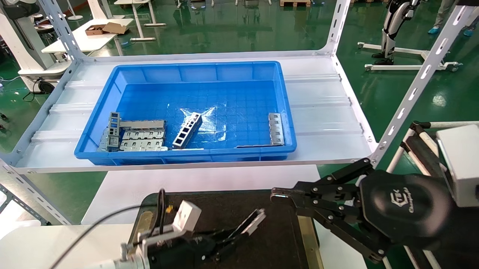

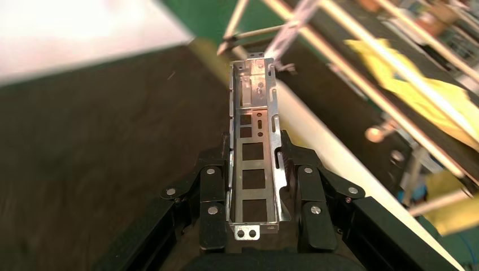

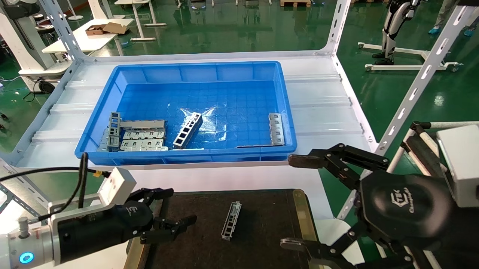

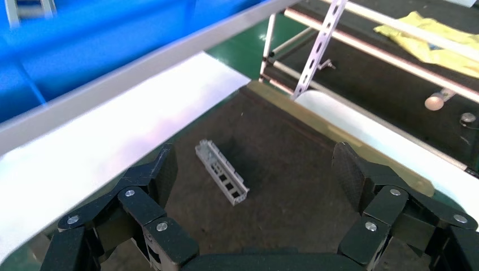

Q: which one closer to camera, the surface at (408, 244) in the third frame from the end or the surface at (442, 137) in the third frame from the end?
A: the surface at (408, 244) in the third frame from the end
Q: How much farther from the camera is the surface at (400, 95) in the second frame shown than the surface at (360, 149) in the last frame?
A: 12.8 in
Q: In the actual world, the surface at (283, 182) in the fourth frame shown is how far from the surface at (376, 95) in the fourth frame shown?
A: 44.8 in
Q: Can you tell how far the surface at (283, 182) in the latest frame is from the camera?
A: 17.7 in
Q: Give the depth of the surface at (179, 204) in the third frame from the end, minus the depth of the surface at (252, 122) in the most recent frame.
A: -16.9 in
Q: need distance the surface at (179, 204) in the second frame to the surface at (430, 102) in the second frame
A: 37.6 in
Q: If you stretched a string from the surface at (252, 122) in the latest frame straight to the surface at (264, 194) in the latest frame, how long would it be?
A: 6.5 in
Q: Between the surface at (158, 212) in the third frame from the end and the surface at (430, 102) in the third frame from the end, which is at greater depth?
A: the surface at (430, 102) in the third frame from the end
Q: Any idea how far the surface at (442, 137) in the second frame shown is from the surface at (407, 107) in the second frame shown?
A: 5.8 in
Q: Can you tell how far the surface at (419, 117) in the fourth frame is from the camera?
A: 50.8 in
